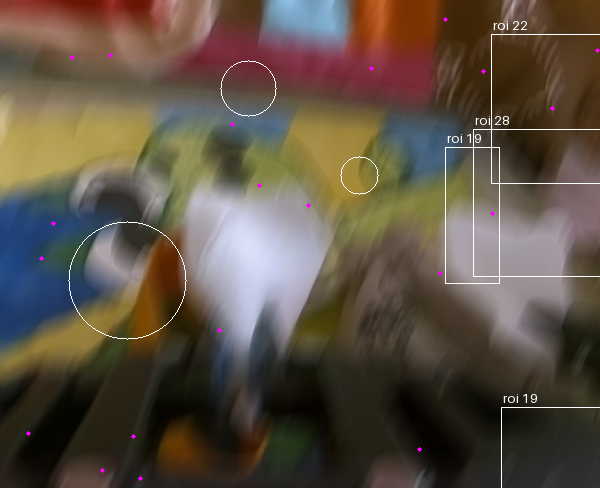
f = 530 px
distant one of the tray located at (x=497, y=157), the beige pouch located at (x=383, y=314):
the tray
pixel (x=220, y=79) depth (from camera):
12.4 in
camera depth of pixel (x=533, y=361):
7.0 in
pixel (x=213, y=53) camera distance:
12.0 in
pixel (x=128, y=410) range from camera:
3.0 in
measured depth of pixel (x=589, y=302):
10.9 in
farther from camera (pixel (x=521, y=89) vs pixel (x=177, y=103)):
pixel (x=521, y=89)
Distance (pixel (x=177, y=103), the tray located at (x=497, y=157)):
8.9 in
